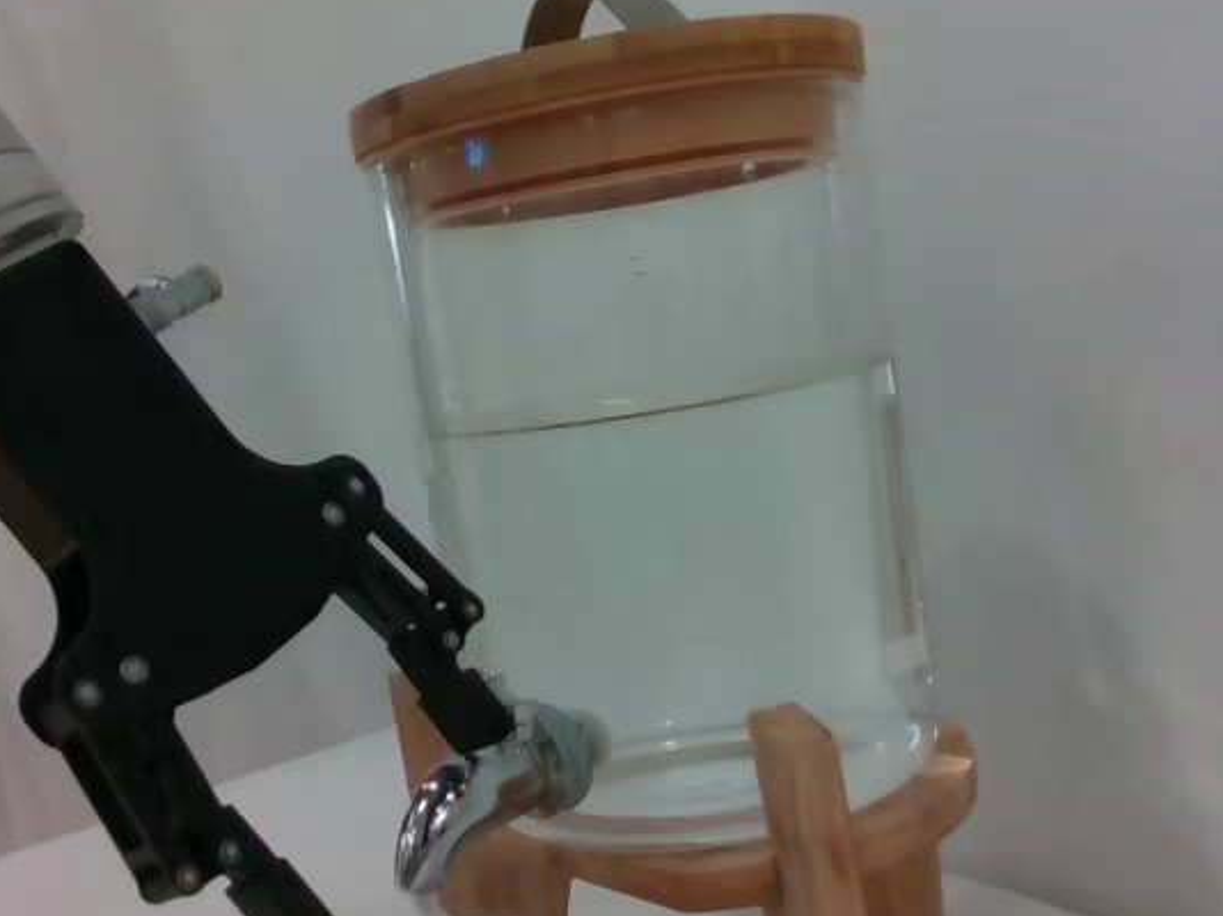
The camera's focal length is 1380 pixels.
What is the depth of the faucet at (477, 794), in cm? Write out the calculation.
True size ≈ 6.5 cm
Opposite edges: (397, 843), (597, 722)
Size in pixels = √((597 - 397)² + (843 - 722)²) = 234 px
Depth = focal length · true size / size in pixels = 1380 · 6.5 / 234 = 38.3 cm
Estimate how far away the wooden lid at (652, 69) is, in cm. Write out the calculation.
True size ≈ 14.3 cm
Opposite edges: (350, 122), (860, 33)
Size in pixels = √((860 - 350)² + (122 - 33)²) = 518 px
Depth = focal length · true size / size in pixels = 1380 · 14.3 / 518 = 38.1 cm
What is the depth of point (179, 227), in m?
1.100
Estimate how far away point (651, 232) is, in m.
0.368
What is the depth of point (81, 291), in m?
0.286
